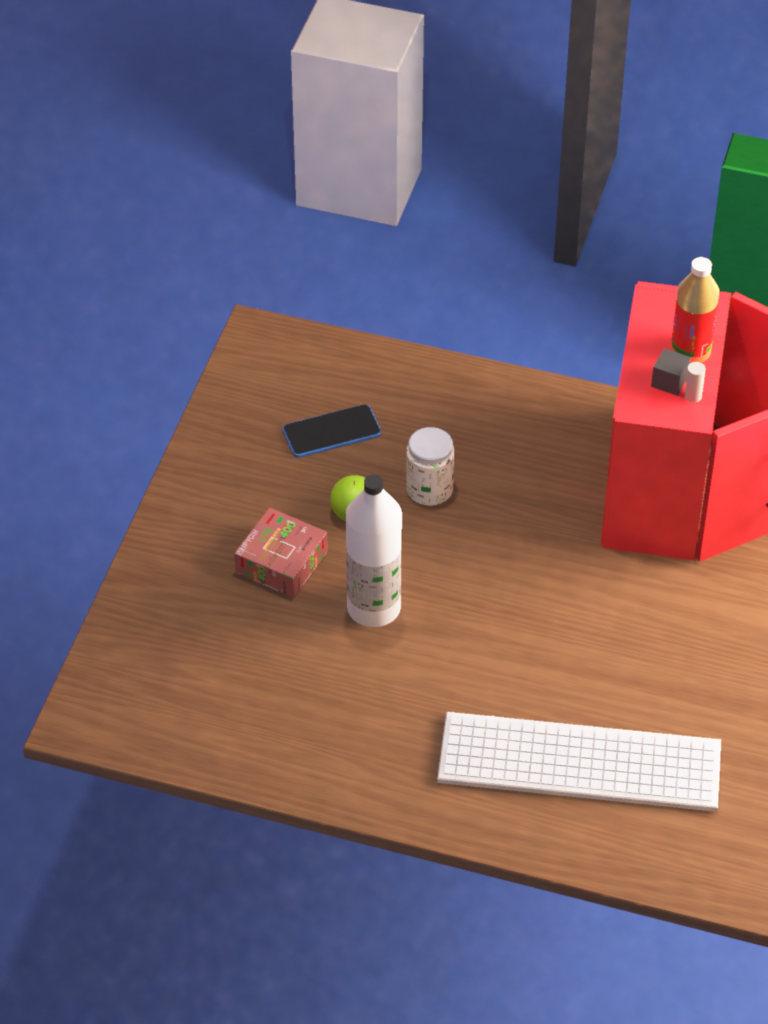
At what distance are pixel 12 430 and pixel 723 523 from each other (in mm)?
2011

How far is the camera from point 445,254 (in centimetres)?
610.6

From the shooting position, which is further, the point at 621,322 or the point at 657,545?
the point at 621,322

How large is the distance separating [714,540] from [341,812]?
2.621ft

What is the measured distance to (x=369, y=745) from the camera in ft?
13.459

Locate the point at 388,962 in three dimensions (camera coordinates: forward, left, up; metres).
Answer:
(4.870, -0.008, -0.843)

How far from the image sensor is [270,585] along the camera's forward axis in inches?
169.44

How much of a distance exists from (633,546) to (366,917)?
3.360 feet

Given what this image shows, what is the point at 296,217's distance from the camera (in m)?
6.187

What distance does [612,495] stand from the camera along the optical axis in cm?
426.2

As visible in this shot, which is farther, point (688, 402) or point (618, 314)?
point (618, 314)

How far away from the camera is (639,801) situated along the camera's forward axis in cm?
402.4

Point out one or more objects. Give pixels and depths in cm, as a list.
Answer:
- box [281,552]: 429.2 cm
- cube [670,372]: 413.3 cm

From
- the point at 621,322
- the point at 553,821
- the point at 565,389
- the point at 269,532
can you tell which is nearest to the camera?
the point at 553,821

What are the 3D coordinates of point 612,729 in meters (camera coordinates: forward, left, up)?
(4.106, -0.360, -0.343)

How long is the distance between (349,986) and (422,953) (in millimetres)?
153

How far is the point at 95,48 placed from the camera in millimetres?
6592

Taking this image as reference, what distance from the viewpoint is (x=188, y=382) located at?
5.837 meters
